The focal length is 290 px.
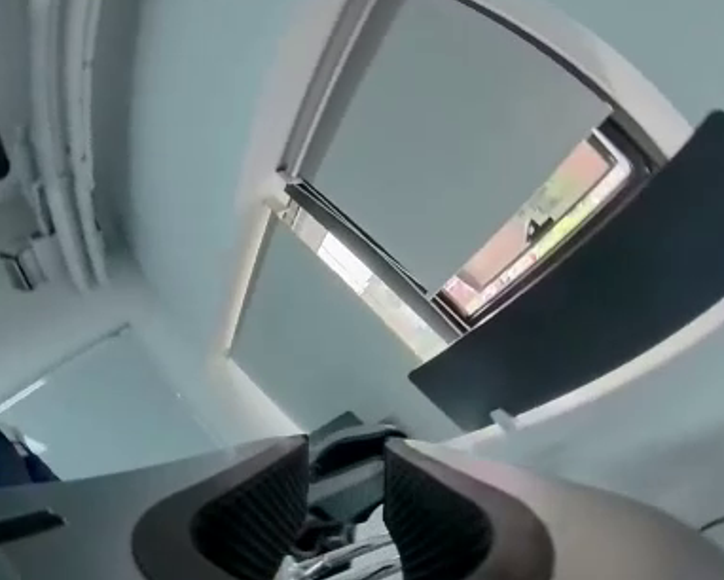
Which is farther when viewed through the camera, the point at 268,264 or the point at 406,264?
the point at 268,264

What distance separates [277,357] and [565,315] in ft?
4.427

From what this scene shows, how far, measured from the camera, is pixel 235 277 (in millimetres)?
1263

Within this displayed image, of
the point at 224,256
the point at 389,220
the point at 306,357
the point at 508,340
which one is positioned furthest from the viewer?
the point at 306,357

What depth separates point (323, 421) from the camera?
60.30 inches

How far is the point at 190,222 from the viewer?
1124 millimetres

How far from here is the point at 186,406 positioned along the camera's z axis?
1.585 m

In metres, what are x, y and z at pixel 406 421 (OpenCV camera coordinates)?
(0.188, 0.547, 1.117)

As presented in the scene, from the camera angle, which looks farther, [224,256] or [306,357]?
[306,357]

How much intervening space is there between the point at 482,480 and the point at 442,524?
18 millimetres

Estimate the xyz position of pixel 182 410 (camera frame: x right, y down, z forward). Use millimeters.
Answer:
(-1147, 764, 1561)

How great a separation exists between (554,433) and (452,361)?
0.269 meters

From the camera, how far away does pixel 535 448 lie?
0.502 meters

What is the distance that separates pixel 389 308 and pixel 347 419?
44.6 centimetres

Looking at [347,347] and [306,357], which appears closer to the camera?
[347,347]

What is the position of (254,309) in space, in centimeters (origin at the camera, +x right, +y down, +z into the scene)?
(-54.3, 9.9, 139.6)

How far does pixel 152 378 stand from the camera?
1.564 meters

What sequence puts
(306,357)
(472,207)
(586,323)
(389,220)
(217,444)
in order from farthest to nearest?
(217,444), (306,357), (389,220), (472,207), (586,323)

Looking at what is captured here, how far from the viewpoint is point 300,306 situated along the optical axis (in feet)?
3.860

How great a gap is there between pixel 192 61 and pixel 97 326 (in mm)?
1793

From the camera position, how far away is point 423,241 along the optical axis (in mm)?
834

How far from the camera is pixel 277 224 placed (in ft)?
3.439

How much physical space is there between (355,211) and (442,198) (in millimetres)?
290
